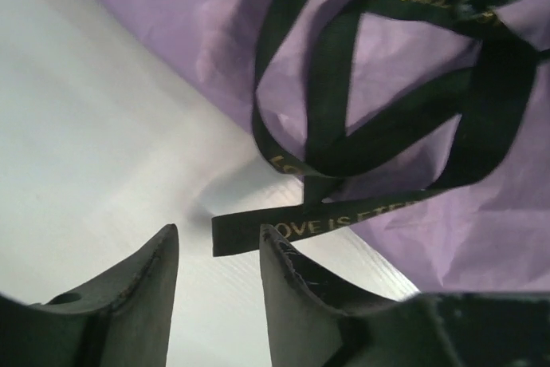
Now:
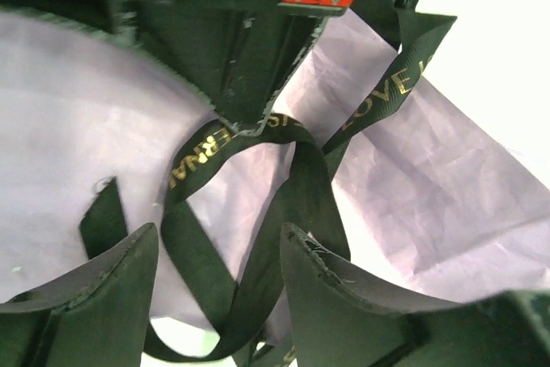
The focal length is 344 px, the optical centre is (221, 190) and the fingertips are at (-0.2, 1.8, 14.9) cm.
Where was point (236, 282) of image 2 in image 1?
[346, 129]
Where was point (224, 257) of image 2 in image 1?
[351, 100]
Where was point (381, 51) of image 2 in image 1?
out of view
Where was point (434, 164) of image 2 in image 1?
out of view
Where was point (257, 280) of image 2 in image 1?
[376, 136]
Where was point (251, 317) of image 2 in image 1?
[347, 165]
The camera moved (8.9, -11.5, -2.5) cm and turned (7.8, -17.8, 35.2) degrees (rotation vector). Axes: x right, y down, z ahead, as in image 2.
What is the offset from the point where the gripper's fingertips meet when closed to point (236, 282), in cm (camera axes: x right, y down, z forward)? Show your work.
Same point in image 1: (346, 129)
Lens distortion: small
With the camera's turn undone = (346, 129) rotated by (-7.8, 17.8, -35.2) degrees = (417, 66)
Shift in y = 66 - 282 = -216 px
Pixels from centre = 66 - 190 = -124 px
Depth = (focal length · move down - pixels from centre · move ahead) / shift = (344 · (-11.5) - (-124) · (-2.5)) / (-216) = (-3956 - 310) / (-216) = -4266 / (-216) = 19.8 cm
Right of the camera = (x - centre x) · depth / focal length = (236 - 221) · 19.8 / 344 = 0.9 cm
Down from the camera = (y - centre y) · depth / focal length = (282 - 190) · 19.8 / 344 = 5.3 cm
From the fingertips = (right, down, depth) - fingertips = (0.9, 5.3, 19.8) - (-0.2, 1.8, 14.9) = (1.1, 3.5, 4.9) cm
Between the fingers? no
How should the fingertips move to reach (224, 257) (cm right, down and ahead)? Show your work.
Same point in image 1: (351, 100)
Lens distortion: small
With the camera's turn undone = (351, 100) rotated by (-7.8, 17.8, -35.2) degrees = (401, 39)
Shift in y = 39 - 257 = -218 px
Pixels from centre = 39 - 190 = -151 px
Depth = (focal length · move down - pixels from centre · move ahead) / shift = (344 · (-11.5) - (-151) · (-2.5)) / (-218) = (-3956 - 377.5) / (-218) = -4333.5 / (-218) = 19.9 cm
Right of the camera = (x - centre x) · depth / focal length = (224 - 221) · 19.9 / 344 = 0.2 cm
Down from the camera = (y - centre y) · depth / focal length = (257 - 190) · 19.9 / 344 = 3.9 cm
From the fingertips = (right, down, depth) - fingertips = (0.2, 3.9, 19.9) - (-0.2, 1.8, 14.9) = (0.4, 2.1, 5.0) cm
Between the fingers? no
